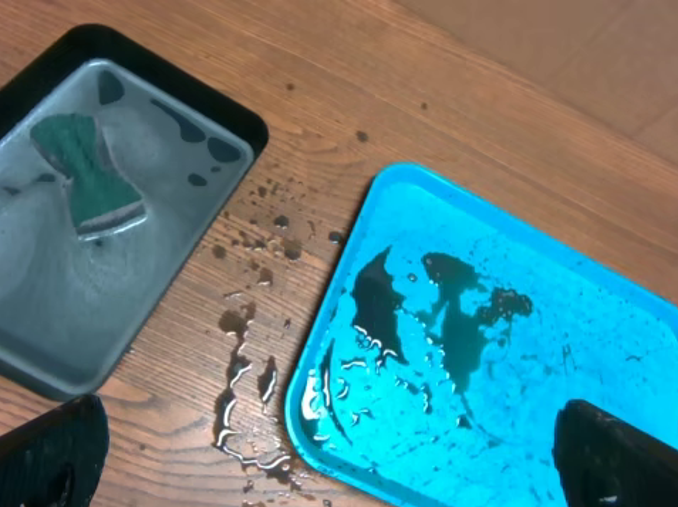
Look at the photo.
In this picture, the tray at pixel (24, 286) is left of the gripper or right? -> left
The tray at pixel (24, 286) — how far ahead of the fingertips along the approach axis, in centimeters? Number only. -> 21.3
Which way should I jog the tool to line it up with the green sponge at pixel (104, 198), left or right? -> left
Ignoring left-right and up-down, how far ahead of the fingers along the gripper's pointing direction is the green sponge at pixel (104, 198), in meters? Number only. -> 0.257
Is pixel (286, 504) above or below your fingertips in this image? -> below
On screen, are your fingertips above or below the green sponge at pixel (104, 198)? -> below
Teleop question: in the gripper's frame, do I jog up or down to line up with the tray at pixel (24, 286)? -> down
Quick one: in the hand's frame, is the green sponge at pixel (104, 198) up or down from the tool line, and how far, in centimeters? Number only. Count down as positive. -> 4.0
